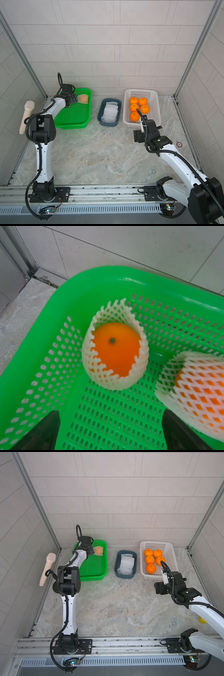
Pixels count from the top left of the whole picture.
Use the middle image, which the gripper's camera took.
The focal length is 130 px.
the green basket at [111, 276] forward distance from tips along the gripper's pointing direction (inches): 3.1
